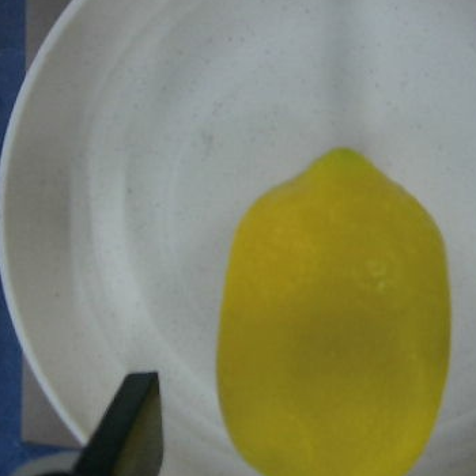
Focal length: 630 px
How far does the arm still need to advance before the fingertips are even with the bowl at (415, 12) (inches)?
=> 1.0 in
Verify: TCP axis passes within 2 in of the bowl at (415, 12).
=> No
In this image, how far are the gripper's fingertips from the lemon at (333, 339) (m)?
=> 0.031 m
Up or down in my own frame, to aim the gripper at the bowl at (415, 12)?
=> Up
